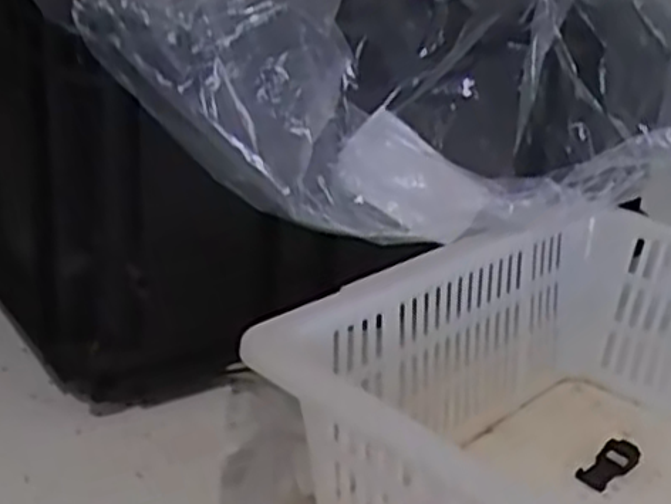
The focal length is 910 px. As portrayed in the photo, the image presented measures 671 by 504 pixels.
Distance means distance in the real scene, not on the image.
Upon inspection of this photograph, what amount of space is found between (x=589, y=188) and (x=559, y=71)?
0.107m

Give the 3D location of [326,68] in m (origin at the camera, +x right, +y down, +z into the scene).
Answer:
(-0.006, -0.117, 0.576)

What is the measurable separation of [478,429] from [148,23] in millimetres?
349

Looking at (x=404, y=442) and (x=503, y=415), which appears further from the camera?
(x=503, y=415)

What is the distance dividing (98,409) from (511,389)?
0.963ft

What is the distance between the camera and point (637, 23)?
0.713 m

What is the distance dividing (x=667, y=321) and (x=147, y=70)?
0.423 m

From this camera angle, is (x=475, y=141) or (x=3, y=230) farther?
(x=3, y=230)

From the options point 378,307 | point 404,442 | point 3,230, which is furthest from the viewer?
point 3,230

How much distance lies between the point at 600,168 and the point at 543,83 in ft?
0.312

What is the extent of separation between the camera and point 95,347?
61.4 cm

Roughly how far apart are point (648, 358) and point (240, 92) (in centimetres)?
37.5

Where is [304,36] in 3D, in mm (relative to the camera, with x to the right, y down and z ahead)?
(-18, -130, 547)

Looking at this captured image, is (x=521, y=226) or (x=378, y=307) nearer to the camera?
(x=378, y=307)

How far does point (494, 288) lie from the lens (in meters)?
0.623

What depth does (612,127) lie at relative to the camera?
2.196 feet

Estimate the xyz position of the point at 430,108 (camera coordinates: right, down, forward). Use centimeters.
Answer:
(7.0, -10.7, 67.2)

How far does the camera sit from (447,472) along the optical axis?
38.3 centimetres

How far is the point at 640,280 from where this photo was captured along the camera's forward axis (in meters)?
0.692

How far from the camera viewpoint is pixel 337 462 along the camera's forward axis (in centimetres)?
46.0

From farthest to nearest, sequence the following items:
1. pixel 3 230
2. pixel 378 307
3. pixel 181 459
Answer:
pixel 3 230, pixel 181 459, pixel 378 307

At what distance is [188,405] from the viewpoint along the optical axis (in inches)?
25.97

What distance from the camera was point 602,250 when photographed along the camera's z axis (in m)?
0.683
